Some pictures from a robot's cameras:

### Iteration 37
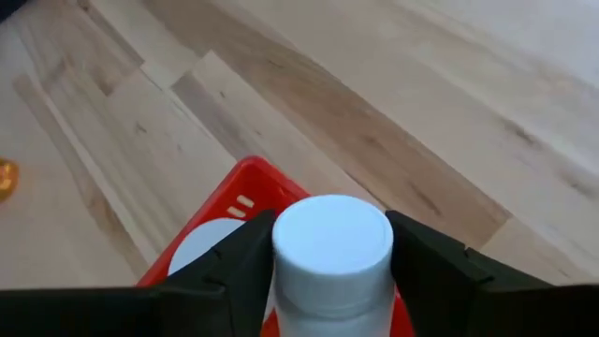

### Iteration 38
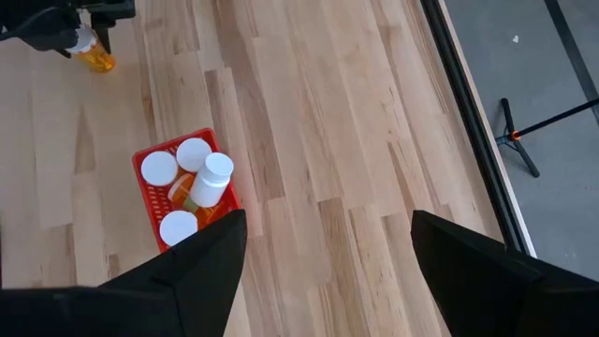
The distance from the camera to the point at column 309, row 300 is 17.2 inches.

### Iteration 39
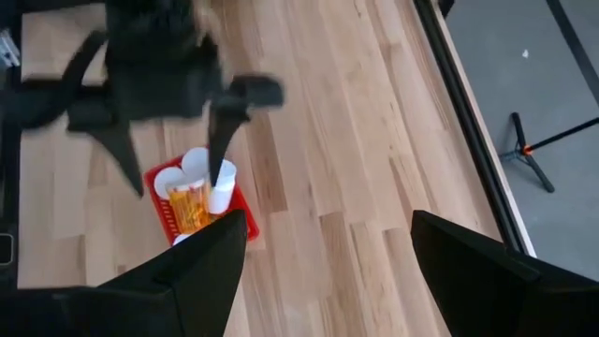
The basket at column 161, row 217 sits 16.9 inches from the camera.
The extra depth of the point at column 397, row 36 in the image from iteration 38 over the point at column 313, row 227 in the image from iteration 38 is 3.2 inches.
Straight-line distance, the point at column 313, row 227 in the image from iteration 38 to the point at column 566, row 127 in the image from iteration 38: 64.8 inches.
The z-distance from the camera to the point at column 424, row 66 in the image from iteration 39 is 21.6 inches.
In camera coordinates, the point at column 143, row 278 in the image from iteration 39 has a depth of 2.4 inches.
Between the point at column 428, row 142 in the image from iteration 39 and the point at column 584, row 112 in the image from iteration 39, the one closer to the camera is the point at column 428, row 142 in the image from iteration 39.
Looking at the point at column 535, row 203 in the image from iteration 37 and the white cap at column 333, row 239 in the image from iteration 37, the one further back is the point at column 535, row 203 in the image from iteration 37.
